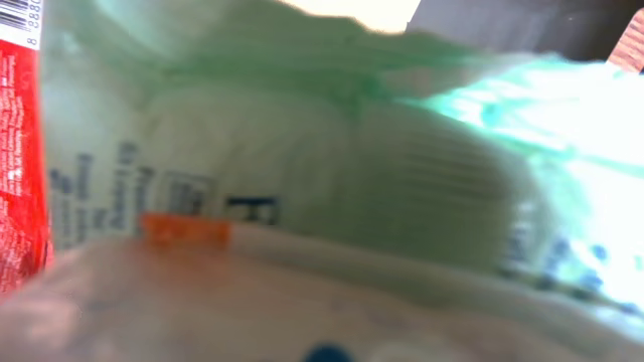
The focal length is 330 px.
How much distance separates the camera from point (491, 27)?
0.124 m

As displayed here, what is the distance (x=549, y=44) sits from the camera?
0.415ft

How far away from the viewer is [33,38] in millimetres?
83

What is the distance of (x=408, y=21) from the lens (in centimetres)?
11.7

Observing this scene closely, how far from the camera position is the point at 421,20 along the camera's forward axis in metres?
0.120

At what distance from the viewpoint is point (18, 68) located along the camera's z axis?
8.5cm

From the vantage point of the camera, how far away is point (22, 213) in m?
0.096
